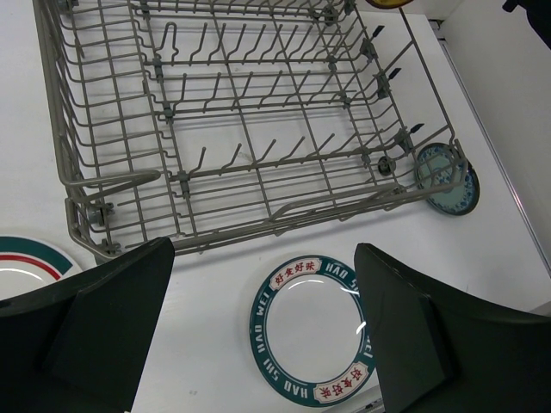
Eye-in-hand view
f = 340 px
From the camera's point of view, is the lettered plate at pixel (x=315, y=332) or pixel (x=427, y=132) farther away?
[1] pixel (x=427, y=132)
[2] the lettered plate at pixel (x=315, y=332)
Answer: 1
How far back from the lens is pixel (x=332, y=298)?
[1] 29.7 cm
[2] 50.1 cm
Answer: 2
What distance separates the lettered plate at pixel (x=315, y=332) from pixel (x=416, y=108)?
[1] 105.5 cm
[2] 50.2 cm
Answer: 2
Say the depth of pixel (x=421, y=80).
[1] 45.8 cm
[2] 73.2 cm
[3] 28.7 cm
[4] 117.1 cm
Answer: 2
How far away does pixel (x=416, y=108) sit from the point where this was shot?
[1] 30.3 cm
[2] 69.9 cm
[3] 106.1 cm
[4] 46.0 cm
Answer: 2
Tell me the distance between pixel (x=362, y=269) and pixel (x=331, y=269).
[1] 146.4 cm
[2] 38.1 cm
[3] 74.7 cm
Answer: 2
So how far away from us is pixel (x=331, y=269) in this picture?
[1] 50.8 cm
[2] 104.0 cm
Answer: 1
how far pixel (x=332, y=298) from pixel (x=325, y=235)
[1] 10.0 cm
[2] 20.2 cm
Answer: 1
